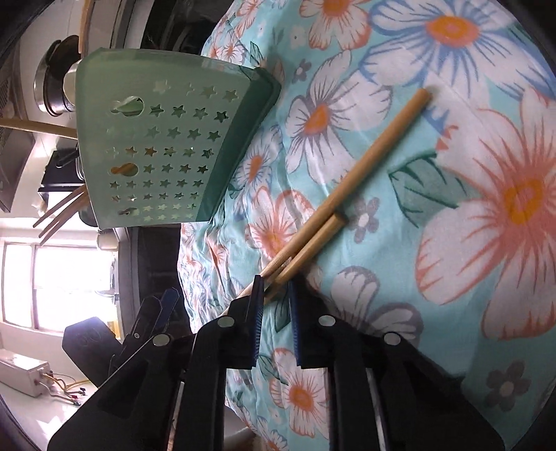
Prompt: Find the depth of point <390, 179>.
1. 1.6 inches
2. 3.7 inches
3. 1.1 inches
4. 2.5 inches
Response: 4.

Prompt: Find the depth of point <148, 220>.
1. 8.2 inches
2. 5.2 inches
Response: 1.

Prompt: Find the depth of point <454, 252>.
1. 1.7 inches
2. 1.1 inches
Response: 1.

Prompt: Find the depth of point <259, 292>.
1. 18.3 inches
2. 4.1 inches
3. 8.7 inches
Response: 2.

